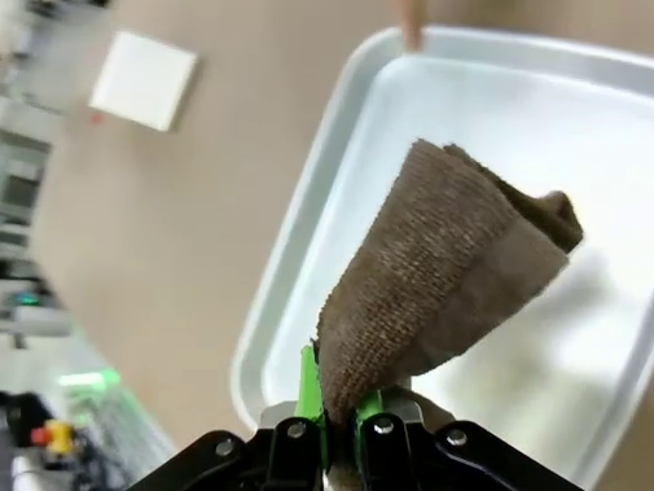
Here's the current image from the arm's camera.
Q: Give the 3D distance separating the spot at (587,175) and the spot at (569,97). I need it in cm.
A: 5.8 cm
Q: Give the 3D distance separating the spot at (359,165) and the spot at (277,66). I need it in cm.
A: 17.1 cm
Q: Give the 3D distance separating the spot at (158,272) and the spot at (623,27). I need it in cm.
A: 53.9 cm
